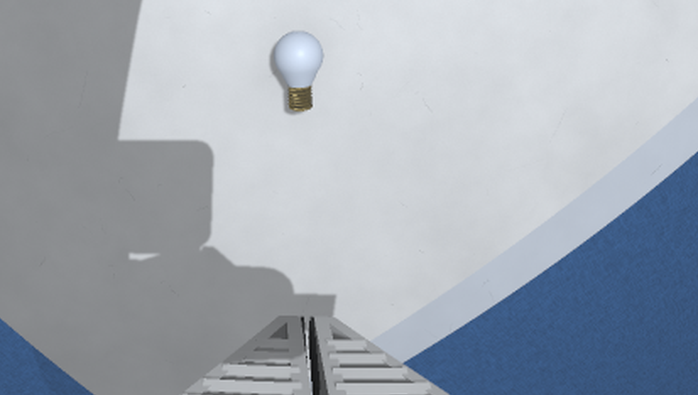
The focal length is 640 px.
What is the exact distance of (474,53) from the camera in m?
0.317

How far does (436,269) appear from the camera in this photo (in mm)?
379

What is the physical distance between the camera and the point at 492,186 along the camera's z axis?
356 mm

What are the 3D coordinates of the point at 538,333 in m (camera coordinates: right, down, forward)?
(0.527, 0.381, 1.702)

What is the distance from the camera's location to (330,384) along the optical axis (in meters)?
0.090

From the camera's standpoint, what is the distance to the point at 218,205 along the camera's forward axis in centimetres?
34.2

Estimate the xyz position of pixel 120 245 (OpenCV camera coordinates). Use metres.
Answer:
(-0.129, 0.029, 0.348)

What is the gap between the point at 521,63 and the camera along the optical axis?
323 millimetres

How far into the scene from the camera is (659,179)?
371 millimetres

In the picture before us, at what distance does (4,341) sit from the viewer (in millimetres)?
1537
